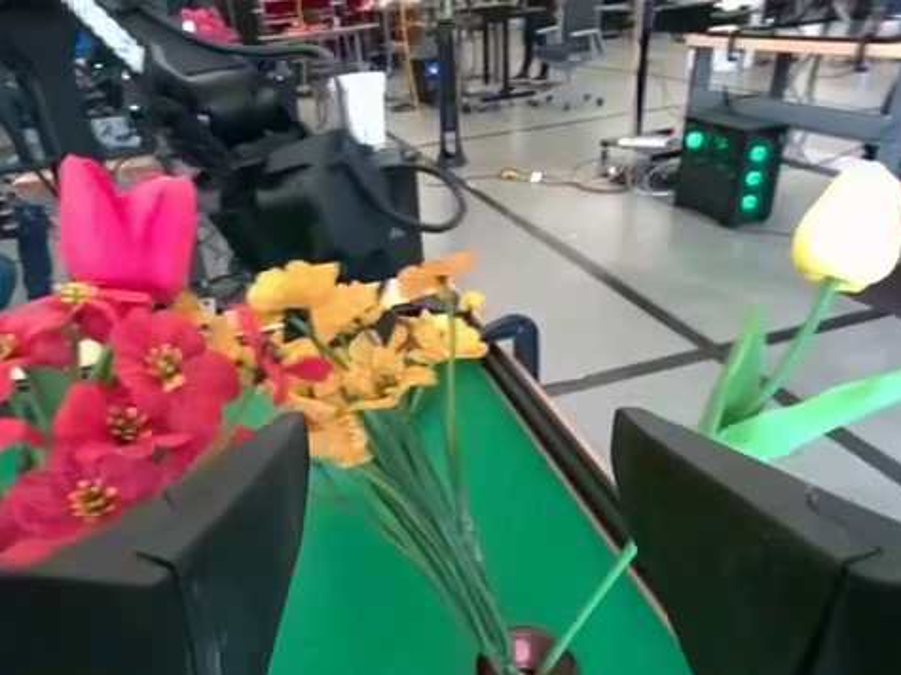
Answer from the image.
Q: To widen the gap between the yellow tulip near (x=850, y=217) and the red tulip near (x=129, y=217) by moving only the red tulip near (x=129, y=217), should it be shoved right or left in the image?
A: left
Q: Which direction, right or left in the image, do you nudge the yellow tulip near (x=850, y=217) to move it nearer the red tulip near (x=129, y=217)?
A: left
